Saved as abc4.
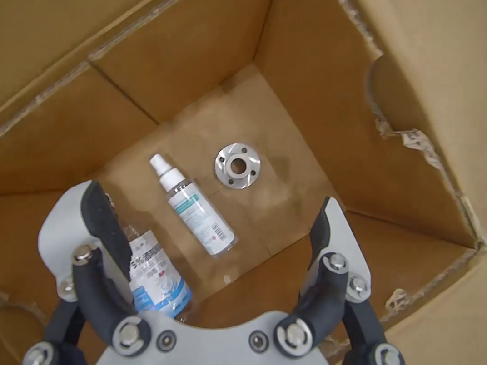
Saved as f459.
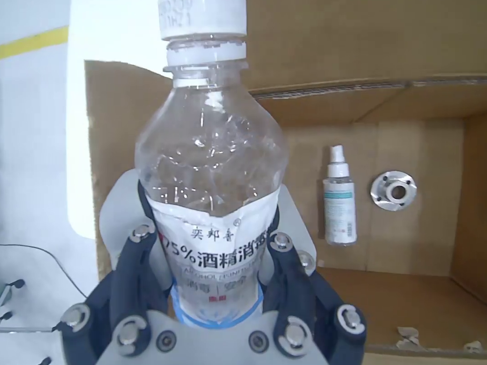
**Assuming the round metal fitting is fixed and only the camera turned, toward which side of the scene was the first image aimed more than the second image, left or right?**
Right.

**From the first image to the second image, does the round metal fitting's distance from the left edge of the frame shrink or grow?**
Grow.

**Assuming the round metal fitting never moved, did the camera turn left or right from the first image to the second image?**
Left.

